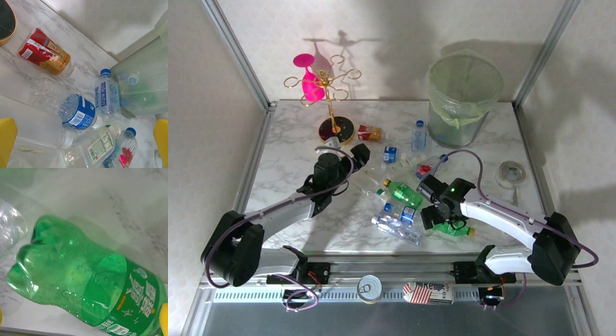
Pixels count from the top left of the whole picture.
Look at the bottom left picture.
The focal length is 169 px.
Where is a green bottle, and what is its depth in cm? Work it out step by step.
Location: (84, 287)
Opposite edges: (79, 319), (113, 251)
Size in pixels = sqrt((113 - 79)^2 + (319 - 251)^2) = 76 px
Actual size ≈ 5.5 cm
Depth = focal length * actual size / size in pixels = 169 * 5.5 / 76 = 12.2 cm
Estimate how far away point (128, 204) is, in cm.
14.9
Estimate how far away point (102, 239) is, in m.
0.157
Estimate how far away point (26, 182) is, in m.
0.135
